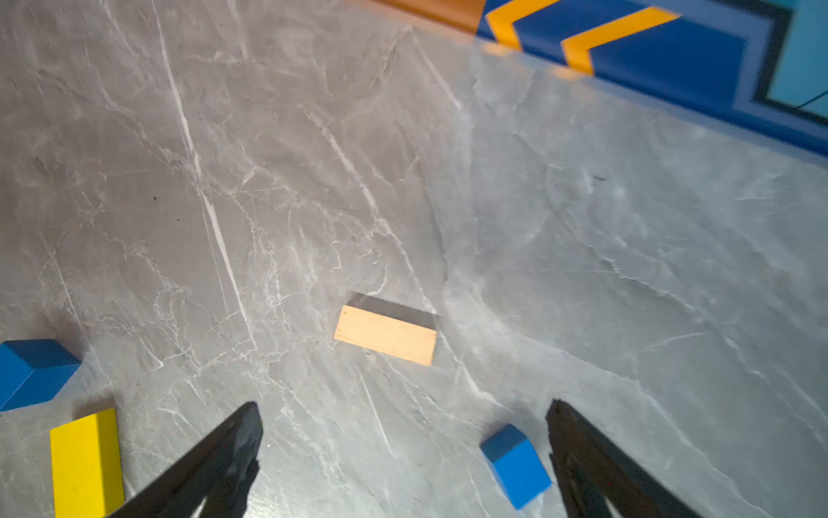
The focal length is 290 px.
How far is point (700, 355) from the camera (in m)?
0.242
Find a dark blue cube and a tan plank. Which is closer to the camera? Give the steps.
Dark blue cube: at (519, 470), depth ≈ 19.1 cm
Tan plank: at (386, 335), depth ≈ 22.0 cm
Depths: 19.1 < 22.0
Closer: dark blue cube
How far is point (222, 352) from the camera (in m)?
0.224
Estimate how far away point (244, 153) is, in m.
0.260
